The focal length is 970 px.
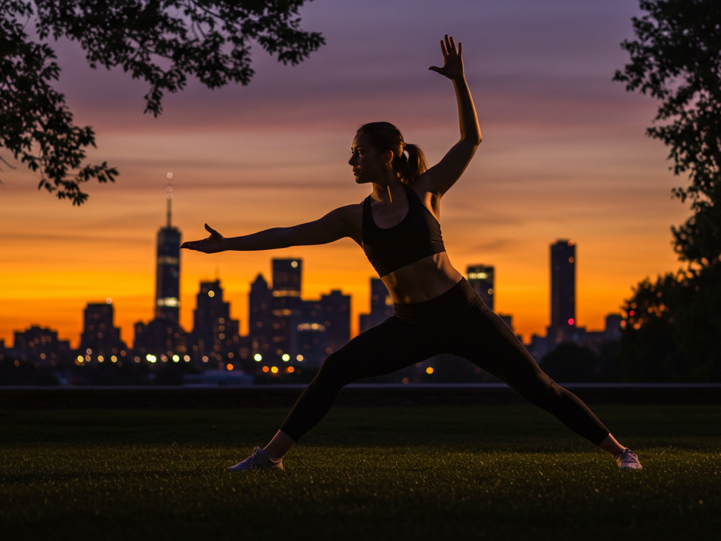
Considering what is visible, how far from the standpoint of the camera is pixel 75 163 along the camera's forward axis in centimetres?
1434

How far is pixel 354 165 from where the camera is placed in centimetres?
494

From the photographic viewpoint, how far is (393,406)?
17.3 m

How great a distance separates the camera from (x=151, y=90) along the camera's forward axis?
15080 mm

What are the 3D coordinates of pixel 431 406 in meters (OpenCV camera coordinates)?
(1.29, 2.44, 17.40)

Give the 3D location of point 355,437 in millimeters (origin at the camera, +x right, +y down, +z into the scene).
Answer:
(-44, 1624, 9409)

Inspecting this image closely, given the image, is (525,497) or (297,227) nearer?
(525,497)

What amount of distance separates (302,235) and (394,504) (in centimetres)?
158

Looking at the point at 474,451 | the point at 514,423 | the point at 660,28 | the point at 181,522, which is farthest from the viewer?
the point at 660,28

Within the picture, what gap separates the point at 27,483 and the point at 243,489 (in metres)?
1.18

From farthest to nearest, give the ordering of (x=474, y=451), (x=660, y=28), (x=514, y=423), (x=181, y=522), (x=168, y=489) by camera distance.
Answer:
(x=660, y=28)
(x=514, y=423)
(x=474, y=451)
(x=168, y=489)
(x=181, y=522)

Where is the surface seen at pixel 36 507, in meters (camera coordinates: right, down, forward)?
(-1.28, 0.93, 3.85)

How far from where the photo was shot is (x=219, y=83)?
595 inches

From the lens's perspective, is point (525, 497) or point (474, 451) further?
point (474, 451)

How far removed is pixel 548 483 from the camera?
4539 mm

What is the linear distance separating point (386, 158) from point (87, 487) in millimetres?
2139

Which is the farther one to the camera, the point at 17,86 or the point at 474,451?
the point at 17,86

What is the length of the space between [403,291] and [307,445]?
3620 millimetres

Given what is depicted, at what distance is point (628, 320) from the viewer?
162ft

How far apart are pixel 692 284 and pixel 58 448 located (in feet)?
120

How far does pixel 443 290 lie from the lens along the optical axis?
188 inches

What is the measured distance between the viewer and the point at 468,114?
5.11 meters

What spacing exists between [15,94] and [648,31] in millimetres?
12016
